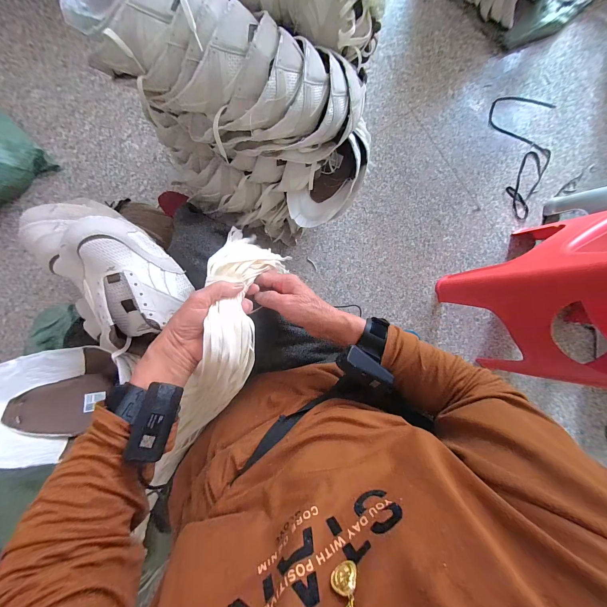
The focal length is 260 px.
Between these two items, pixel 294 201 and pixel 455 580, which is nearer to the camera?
pixel 455 580

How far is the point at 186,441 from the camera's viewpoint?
39.7 cm

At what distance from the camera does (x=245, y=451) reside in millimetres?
313

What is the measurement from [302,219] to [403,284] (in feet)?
1.522

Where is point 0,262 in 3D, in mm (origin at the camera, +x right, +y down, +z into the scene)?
(-896, -120, 774)

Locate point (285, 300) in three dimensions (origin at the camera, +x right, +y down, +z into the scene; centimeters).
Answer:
(-2.3, -0.3, 33.8)

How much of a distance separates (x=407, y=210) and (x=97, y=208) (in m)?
0.846

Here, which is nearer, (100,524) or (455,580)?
(455,580)

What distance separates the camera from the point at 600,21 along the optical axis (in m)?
0.952

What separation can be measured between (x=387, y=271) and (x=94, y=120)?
1.031 metres

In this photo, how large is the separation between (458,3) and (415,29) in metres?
0.192

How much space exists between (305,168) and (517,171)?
0.866 meters

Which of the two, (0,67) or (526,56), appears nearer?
(0,67)

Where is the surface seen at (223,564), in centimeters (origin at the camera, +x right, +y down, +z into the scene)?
(-6.5, 21.2, 21.3)

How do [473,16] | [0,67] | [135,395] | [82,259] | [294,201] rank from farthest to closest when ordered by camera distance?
1. [473,16]
2. [0,67]
3. [294,201]
4. [82,259]
5. [135,395]

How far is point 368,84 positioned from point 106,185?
2.996ft

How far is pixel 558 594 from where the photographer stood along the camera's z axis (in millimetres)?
130

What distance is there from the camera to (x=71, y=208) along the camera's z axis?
41.4cm

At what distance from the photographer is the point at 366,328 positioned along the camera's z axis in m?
0.341

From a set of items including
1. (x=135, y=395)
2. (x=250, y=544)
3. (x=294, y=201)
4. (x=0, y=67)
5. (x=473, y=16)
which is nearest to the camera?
(x=250, y=544)

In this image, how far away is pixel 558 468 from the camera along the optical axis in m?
0.185

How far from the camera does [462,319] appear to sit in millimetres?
889

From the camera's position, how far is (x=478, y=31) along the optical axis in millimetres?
914
